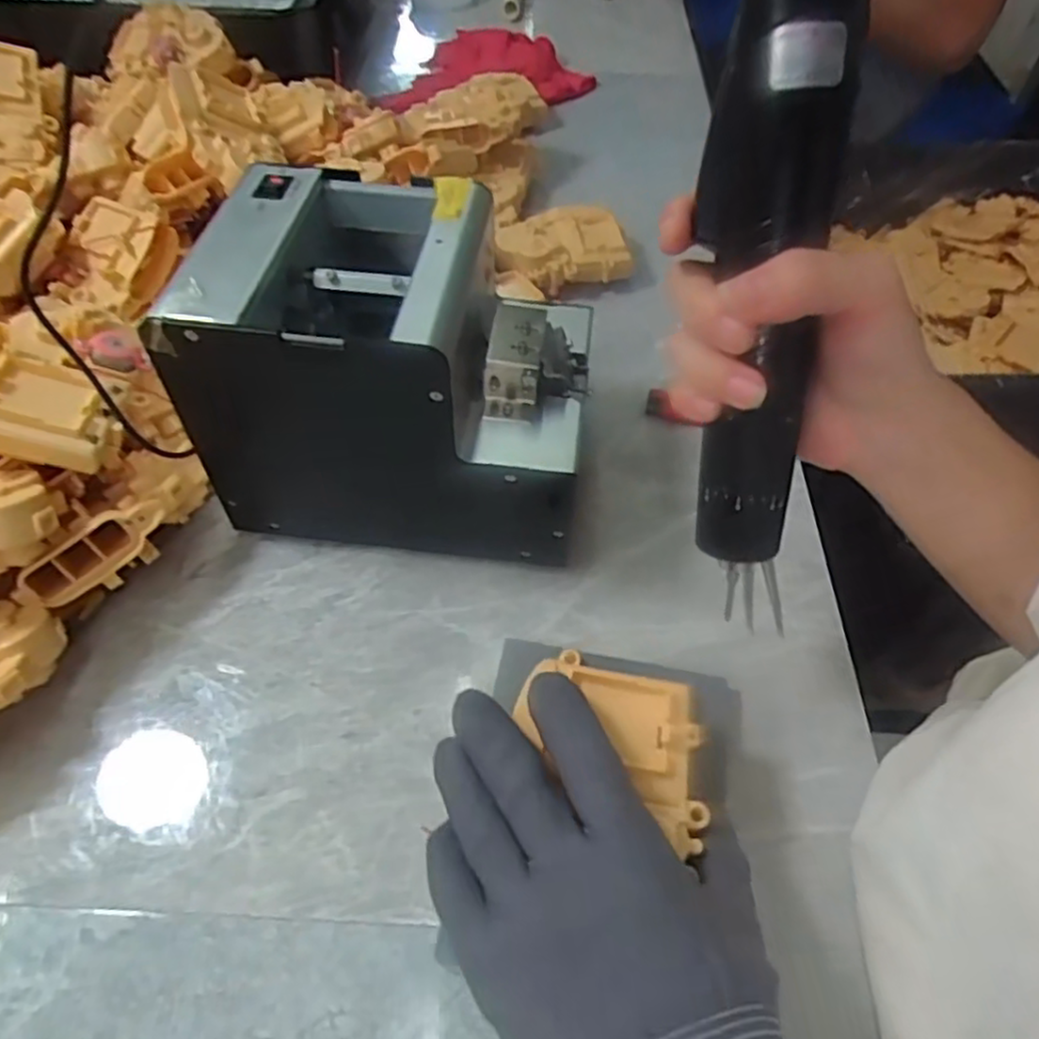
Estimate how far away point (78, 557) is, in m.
0.33
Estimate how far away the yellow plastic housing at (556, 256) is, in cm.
52.7
